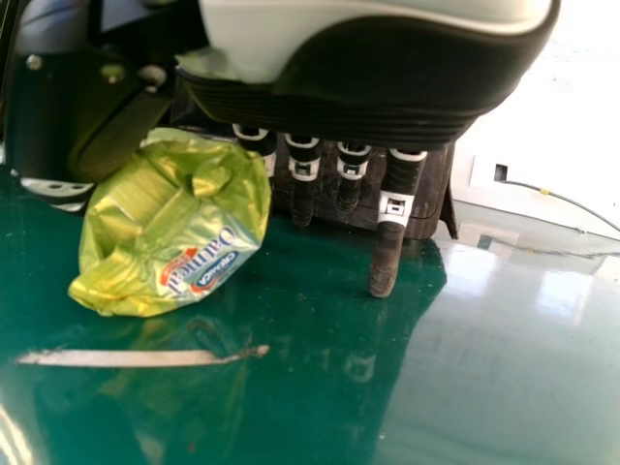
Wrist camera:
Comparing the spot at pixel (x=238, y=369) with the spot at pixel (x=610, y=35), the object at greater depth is the spot at pixel (x=610, y=35).
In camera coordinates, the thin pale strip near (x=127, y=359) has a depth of 7 centimetres.
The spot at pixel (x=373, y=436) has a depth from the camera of 7 centimetres.
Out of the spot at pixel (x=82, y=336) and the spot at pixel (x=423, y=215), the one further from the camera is the spot at pixel (x=423, y=215).
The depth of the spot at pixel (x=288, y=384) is 8 centimetres.
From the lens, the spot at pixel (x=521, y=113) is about 63 centimetres away.
